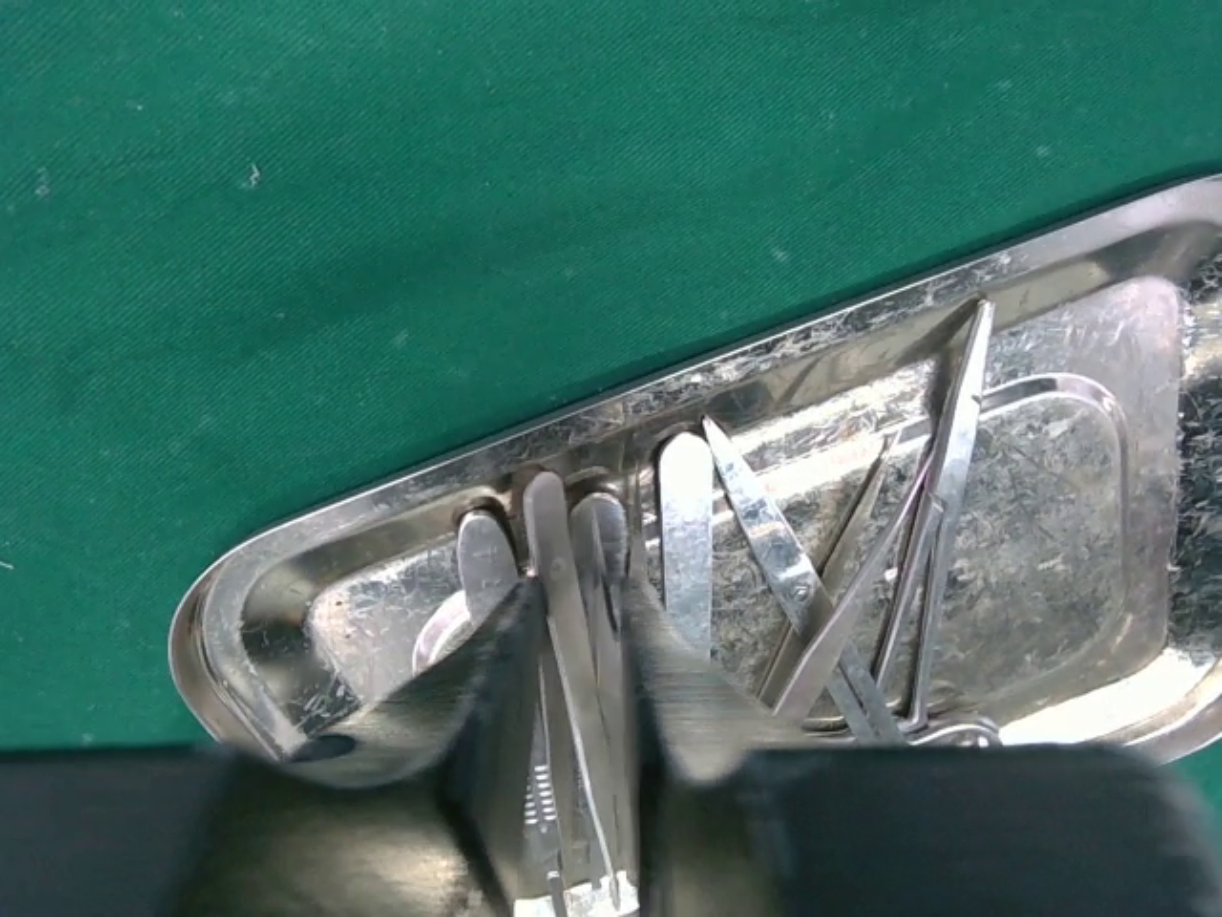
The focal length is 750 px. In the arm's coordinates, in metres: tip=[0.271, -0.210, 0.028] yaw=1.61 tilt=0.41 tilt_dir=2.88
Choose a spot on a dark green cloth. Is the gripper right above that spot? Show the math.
Dark green cloth: at (319, 243)
Where the gripper would land: (577, 555)
Offset right in the picture ≈ -0.041 m
Offset up in the picture ≈ 0.066 m
Picture right, in the arm's axes = (cos(yaw), sin(yaw)) = (cos(1.61), sin(1.61)) = (-0.039, 0.999)
Picture up, in the arm's axes = (-sin(yaw), cos(yaw)) = (-0.999, -0.039)
Move = offset right × picture right + offset up × picture up = -0.041 × (-0.039, 0.999) + 0.066 × (-0.999, -0.039) = (-0.064, -0.044) m
Target = tip + move = (0.271, -0.210) + (-0.064, -0.044) = (0.207, -0.254) m
Length of the move = √((-0.064)² + (-0.044)²) = 0.078 m
Lined up (within 0.02 m)? 0.078 ≥ 0.02, so no
